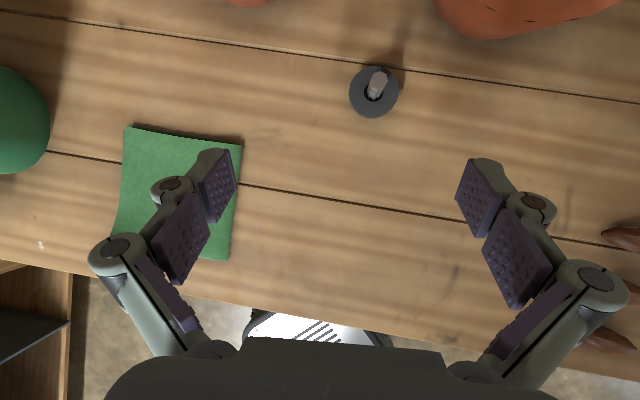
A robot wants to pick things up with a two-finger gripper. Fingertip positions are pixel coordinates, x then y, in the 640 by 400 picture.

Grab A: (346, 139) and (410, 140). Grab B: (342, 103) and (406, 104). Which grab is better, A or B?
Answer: B

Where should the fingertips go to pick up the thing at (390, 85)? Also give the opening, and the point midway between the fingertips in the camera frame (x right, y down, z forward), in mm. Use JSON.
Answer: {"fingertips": [[337, 95], [416, 92]], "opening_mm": 63, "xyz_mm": [46, -85, 235]}

